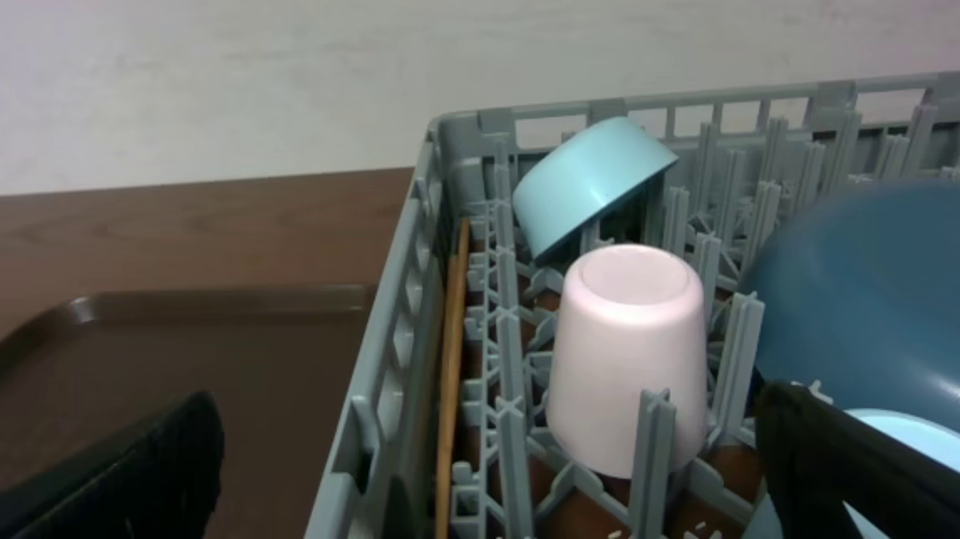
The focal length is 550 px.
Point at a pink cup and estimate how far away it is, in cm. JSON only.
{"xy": [624, 355], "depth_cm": 21.4}
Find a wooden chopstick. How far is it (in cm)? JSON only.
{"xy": [451, 370], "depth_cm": 30.5}
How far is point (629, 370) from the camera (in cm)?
21.5
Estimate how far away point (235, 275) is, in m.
0.467
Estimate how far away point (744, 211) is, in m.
0.451
